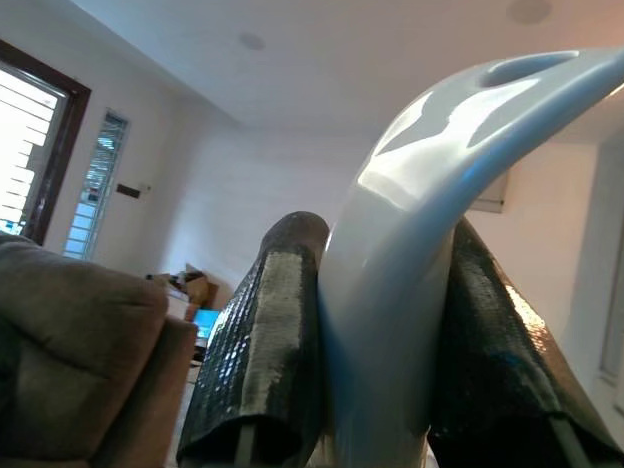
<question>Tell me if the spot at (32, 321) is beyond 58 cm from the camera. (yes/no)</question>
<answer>Yes.</answer>
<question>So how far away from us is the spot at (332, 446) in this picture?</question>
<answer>6.7 cm.</answer>
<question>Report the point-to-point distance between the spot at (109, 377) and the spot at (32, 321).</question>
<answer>22.7 cm.</answer>
